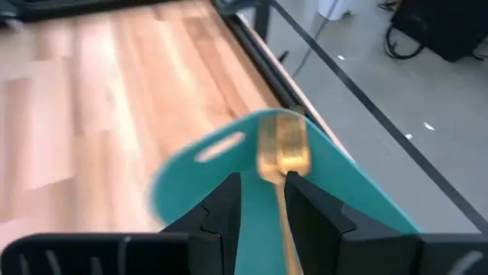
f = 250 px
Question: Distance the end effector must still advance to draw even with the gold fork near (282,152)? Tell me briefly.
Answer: 100 mm or so.

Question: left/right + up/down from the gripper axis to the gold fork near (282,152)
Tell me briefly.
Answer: Shift 23 mm to the right and 30 mm down.

